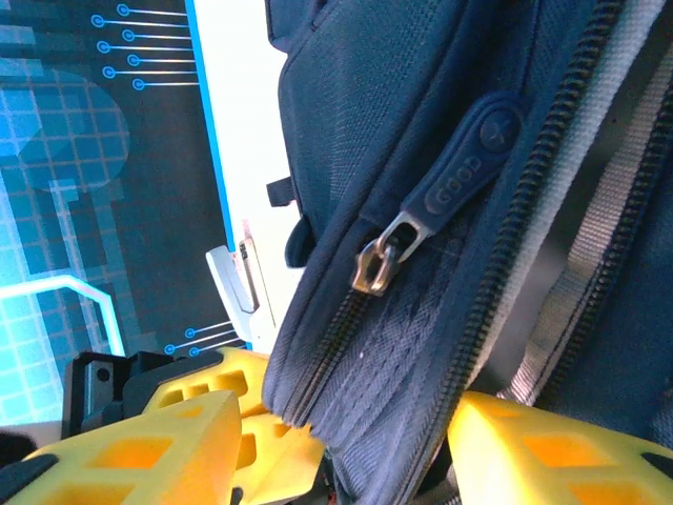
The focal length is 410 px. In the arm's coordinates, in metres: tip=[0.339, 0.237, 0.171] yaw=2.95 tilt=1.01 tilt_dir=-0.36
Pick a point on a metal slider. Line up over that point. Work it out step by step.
Metal slider: pixel (376, 263)
Spot straight below the gripper: (389, 390)
Error right in the picture ≈ -0.006 m
Error up in the picture ≈ 0.030 m
Picture right, in the arm's axes = (cos(yaw), sin(yaw)) = (cos(2.95), sin(2.95)) = (-0.982, 0.190)
Picture up, in the arm's axes = (-sin(yaw), cos(yaw)) = (-0.190, -0.982)
Move = error right × picture right + error up × picture up = -0.006 × (-0.982, 0.190) + 0.030 × (-0.190, -0.982) = (0.000, -0.031) m
Target = tip + move = (0.339, 0.237) + (0.000, -0.031) = (0.339, 0.206) m
Length of the move = √(0.000² + (-0.031)²) = 0.031 m
Lined up already (within 0.02 m)? 0.031 ≥ 0.02, so no
